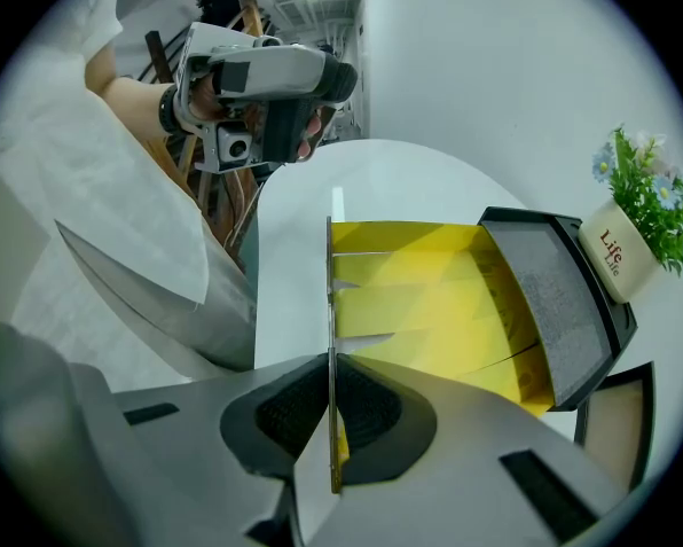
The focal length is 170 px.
Which object has the greater depth, point (293, 241) or point (346, 122)? Answer: Probably point (346, 122).
Which object has the greater depth, point (211, 338) or point (293, 313)? Answer: Probably point (211, 338).
What distance is there between point (358, 318) and point (487, 366)? Answer: Looks like 148 millimetres.
